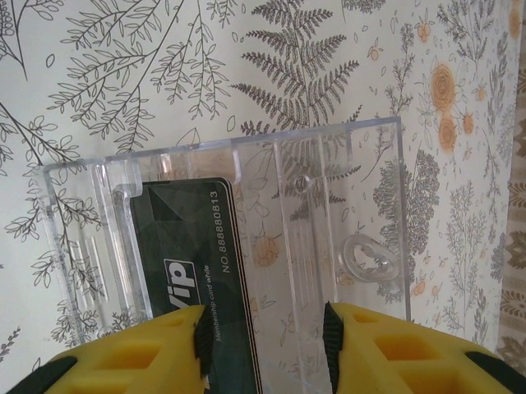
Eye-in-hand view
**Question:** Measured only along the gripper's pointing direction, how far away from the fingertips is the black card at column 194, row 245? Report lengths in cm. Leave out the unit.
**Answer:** 2.2

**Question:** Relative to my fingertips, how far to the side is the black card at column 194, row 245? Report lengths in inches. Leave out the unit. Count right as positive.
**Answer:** -1.0

